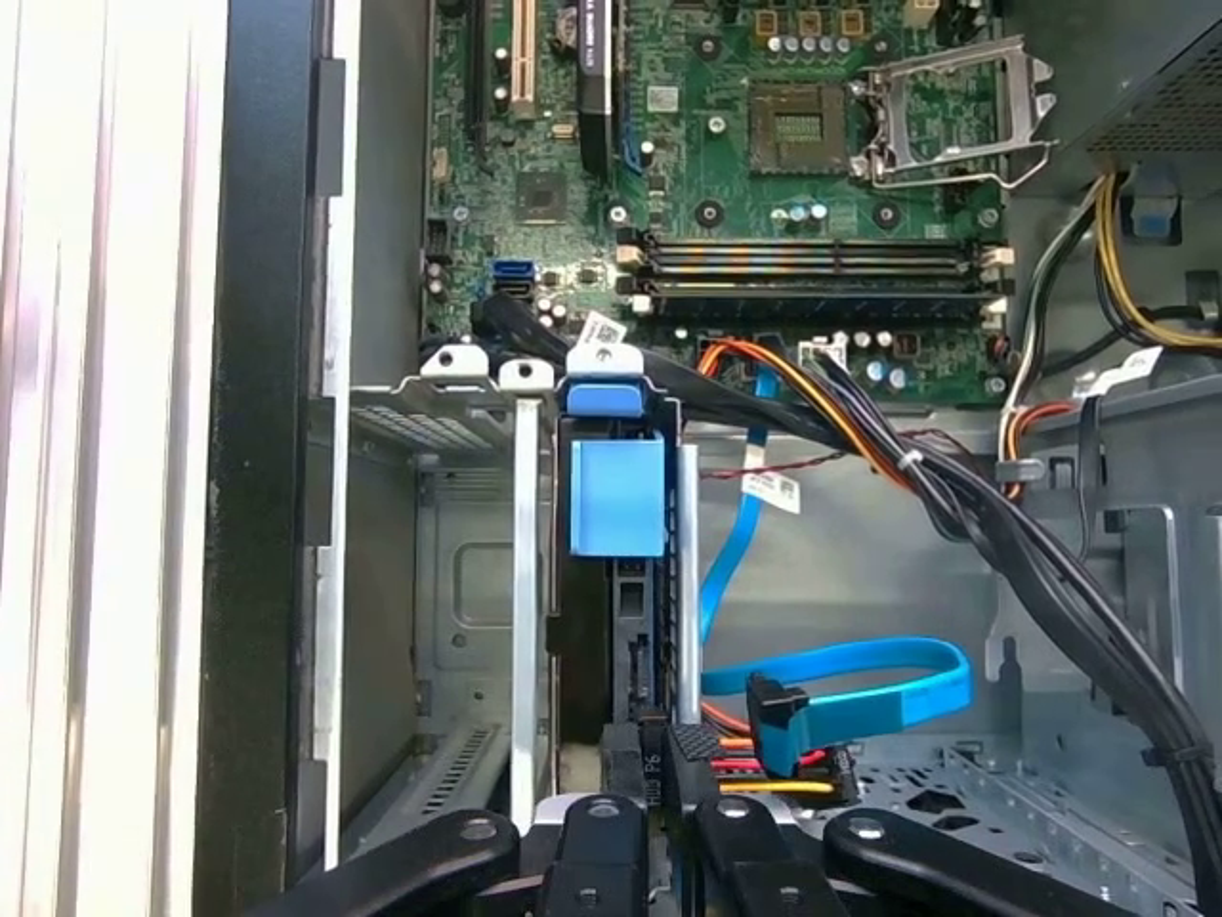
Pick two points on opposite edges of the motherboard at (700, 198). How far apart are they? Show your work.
True span ≈ 24.3 cm
Opposite edges: (430, 193), (1003, 204)
Apparent span = √((1003 − 430)² + (204 − 193)²) = 573 px
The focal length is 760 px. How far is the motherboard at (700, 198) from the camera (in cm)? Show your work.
Distance = focal length × true span ÷ apparent span = 760 × 24.3 ÷ 573 = 32.2 cm
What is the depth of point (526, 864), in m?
0.105
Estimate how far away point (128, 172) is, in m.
0.342
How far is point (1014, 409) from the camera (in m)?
0.299
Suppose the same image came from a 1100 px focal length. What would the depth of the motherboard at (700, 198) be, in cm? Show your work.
Distance = focal length × true span ÷ apparent span = 1100 × 24.3 ÷ 573 = 46.6 cm
